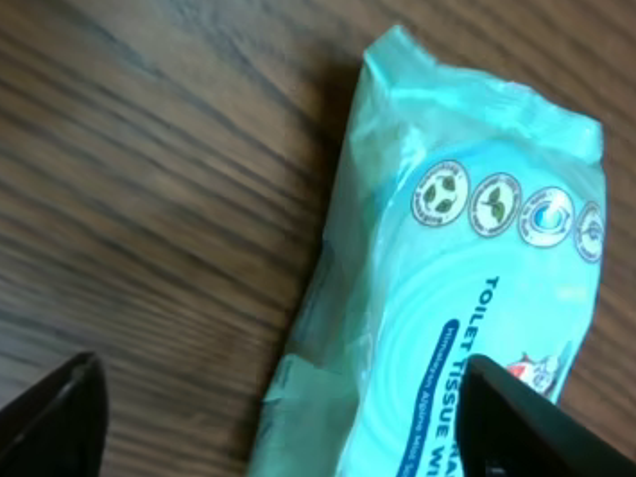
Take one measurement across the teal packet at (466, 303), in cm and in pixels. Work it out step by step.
Physical size ≈ 6.9 cm
Opposite edges: (320, 260), (583, 338)
Size in pixels = √((583 - 320)² + (338 - 260)²) = 274 px
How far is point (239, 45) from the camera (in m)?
0.126
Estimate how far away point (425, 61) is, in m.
0.119
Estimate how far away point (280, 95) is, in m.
0.132
